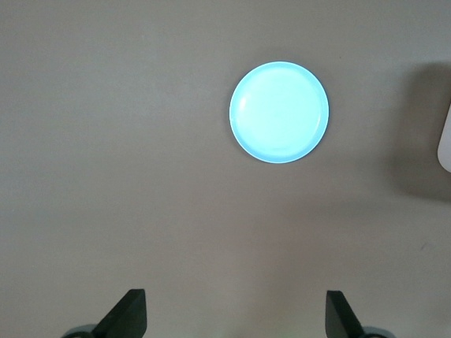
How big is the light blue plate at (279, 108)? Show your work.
Actual span ≈ 18.5 cm
Edge pixels: (279, 61), (279, 162)
Apparent span = 162 - 61 = 101 px
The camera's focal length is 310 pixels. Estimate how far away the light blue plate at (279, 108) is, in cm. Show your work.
Distance from the camera = focal length · actual span / apparent span = 310 · 18.5 / 101 = 56.8 cm
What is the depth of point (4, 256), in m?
0.678
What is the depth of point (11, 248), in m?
0.673
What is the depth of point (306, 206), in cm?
63.1
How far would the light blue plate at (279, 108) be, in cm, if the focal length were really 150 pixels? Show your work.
Distance from the camera = focal length · actual span / apparent span = 150 · 18.5 / 101 = 27.5 cm
